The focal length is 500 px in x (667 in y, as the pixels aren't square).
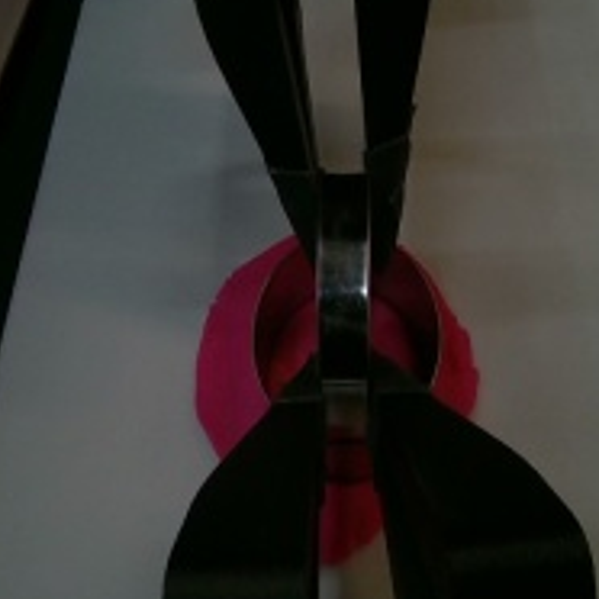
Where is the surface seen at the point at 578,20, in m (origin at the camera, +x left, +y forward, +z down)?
(-0.110, 0.196, -0.082)

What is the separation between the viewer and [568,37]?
19.4 centimetres

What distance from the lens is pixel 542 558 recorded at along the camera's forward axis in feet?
0.225

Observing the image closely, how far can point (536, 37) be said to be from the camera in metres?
0.197

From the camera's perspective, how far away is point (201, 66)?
0.214 metres

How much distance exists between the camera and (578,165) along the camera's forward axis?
0.175m

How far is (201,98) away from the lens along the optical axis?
0.208 metres

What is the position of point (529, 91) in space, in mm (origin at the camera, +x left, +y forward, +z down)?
(-87, 188, -59)

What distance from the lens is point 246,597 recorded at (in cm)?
7.0

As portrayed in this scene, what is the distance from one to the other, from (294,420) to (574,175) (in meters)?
0.129

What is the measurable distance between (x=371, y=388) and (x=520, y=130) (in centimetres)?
11.6

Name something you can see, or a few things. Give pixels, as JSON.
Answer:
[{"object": "white board", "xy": [104, 313]}]

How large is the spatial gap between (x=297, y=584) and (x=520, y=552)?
3.3 cm

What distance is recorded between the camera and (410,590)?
4.17 inches
